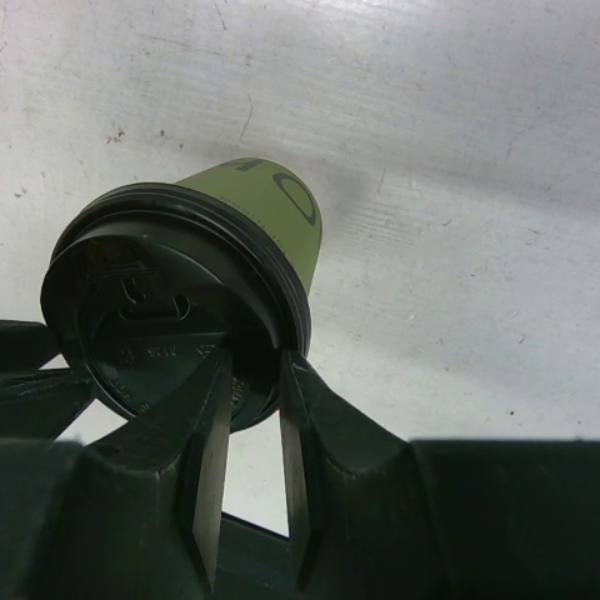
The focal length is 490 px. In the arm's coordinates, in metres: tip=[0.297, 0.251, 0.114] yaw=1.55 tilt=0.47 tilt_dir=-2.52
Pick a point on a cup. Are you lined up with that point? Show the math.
Cup: at (273, 201)
Where the gripper would land: (254, 360)
Gap right in the picture ≈ -0.009 m (measured in the arm's xy plane; from this camera angle, the point appears right of the landing spot)
Gap up in the picture ≈ 0.034 m
Picture right, in the arm's axes = (cos(yaw), sin(yaw)) = (cos(1.55), sin(1.55)) = (0.021, 1.000)
Picture up, in the arm's axes = (-sin(yaw), cos(yaw)) = (-1.000, 0.021)
Move = gap right × picture right + gap up × picture up = -0.009 × (0.021, 1.000) + 0.034 × (-1.000, 0.021) = (-0.034, -0.008) m
Target = tip + move = (0.297, 0.251) + (-0.034, -0.008) = (0.263, 0.243) m
Length of the move = √((-0.034)² + (-0.008)²) = 0.035 m
Lined up (within 0.02 m)? 0.035 ≥ 0.02, so no
